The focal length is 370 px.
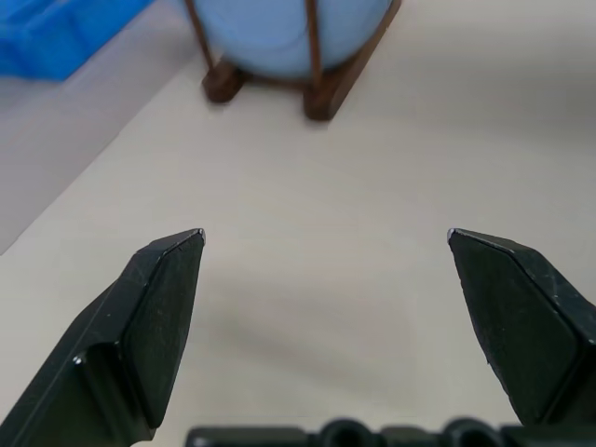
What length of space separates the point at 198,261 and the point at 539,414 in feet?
0.269

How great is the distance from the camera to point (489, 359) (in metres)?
0.084

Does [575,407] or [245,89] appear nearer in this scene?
[575,407]

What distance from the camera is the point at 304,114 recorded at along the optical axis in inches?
10.90

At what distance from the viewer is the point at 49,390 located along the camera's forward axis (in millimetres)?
54

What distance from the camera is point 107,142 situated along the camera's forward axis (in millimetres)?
301

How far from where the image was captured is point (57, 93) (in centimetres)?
35.8

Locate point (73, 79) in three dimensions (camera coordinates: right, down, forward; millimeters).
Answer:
(-227, -147, 369)

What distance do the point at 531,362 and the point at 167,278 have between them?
73 mm

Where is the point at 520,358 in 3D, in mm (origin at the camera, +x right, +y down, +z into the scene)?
(45, 27, 73)

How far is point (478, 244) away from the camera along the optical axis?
89 mm

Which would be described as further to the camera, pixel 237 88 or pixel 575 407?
pixel 237 88

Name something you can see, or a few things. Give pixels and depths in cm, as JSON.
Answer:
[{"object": "rack", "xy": [326, 93], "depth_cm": 26.5}]

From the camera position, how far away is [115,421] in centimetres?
6.2

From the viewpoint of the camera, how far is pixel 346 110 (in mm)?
274

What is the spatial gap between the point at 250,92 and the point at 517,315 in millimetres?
275
